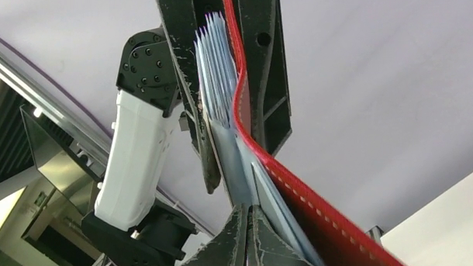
- the red cover at (350, 252) depth: 10.3 centimetres
- the red cover at (350, 252) horizontal offset from tool tip: right: 3.2 centimetres
